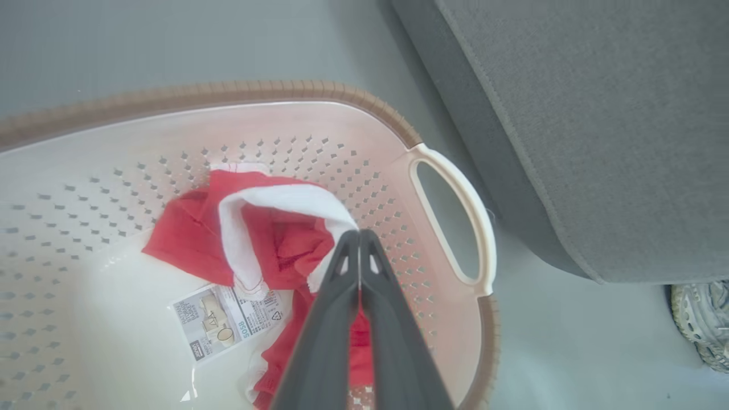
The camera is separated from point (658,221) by 23.0 cm.
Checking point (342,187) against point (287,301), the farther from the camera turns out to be point (287,301).
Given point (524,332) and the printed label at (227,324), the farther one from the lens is point (524,332).
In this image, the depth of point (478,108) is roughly 30.7 cm.
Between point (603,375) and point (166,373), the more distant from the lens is point (603,375).
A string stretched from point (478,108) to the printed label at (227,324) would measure 34.5 cm.
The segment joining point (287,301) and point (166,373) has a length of 11.9 cm.
